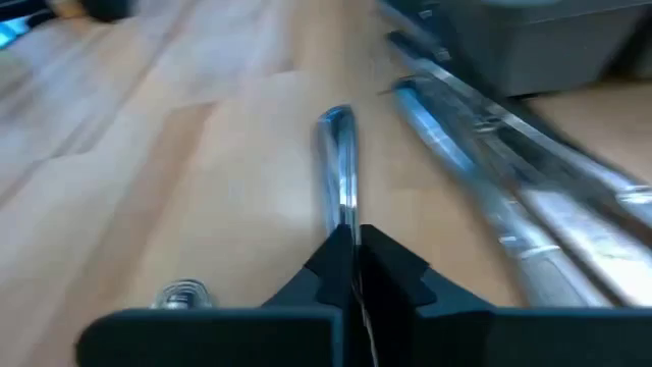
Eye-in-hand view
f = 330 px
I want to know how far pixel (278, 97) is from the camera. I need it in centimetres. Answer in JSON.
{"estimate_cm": 19.1}
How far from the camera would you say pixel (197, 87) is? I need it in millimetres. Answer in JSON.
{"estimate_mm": 223}
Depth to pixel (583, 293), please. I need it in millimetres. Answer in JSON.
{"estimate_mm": 91}
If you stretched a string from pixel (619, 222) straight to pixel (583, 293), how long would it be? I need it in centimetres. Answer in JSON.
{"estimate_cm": 2.9}
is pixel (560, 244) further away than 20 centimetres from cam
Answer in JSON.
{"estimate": false}
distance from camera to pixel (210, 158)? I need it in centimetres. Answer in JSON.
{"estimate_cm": 16.5}
